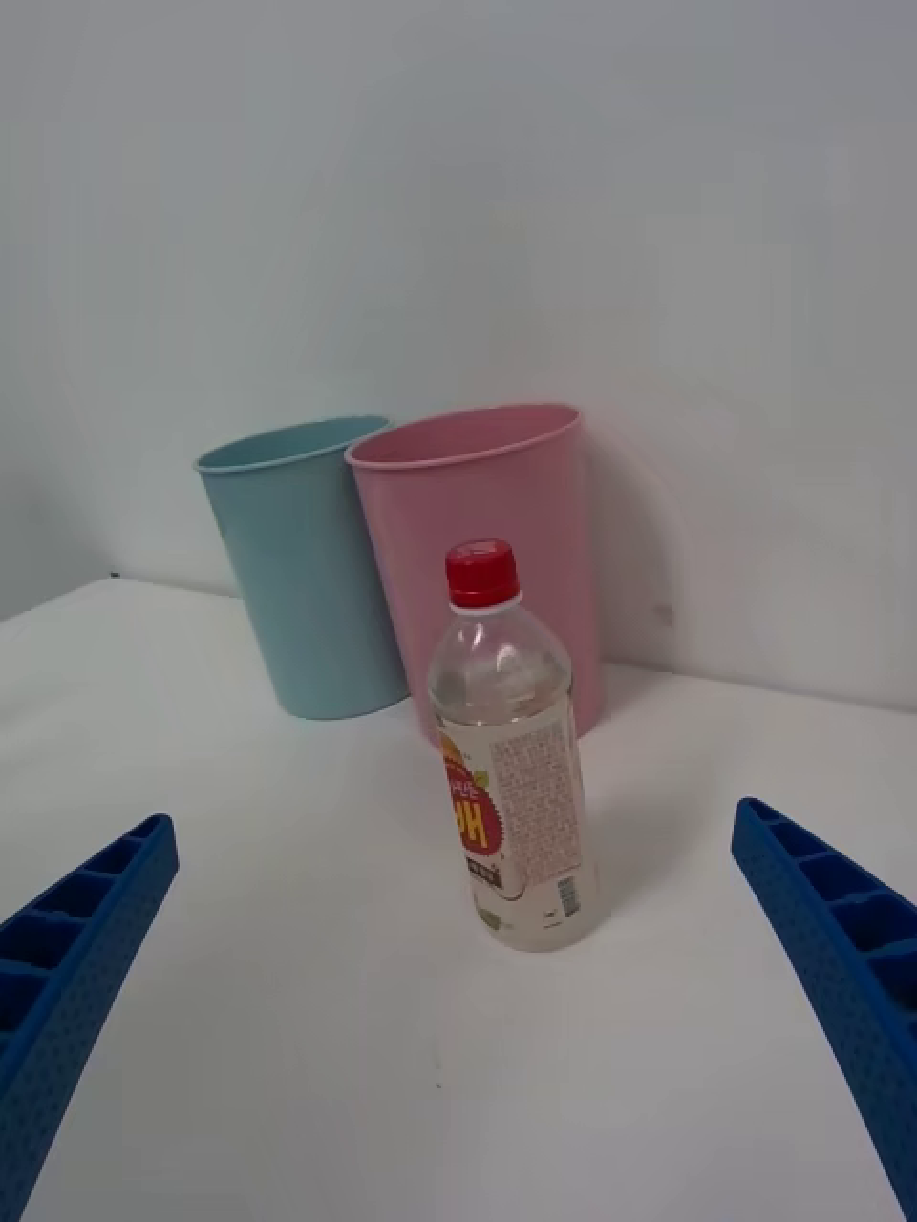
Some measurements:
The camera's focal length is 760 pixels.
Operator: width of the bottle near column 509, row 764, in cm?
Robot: 6.3
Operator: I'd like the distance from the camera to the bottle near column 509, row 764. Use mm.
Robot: 337
